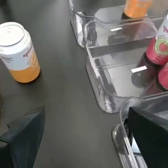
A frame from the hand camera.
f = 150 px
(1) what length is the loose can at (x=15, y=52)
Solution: The estimate for the length of the loose can at (x=15, y=52) is 12.9 cm.
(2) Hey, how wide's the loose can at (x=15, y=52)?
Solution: The estimated width of the loose can at (x=15, y=52) is 6.4 cm.
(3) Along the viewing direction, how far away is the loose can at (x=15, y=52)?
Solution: The distance between the lens and the loose can at (x=15, y=52) is 25.6 cm.
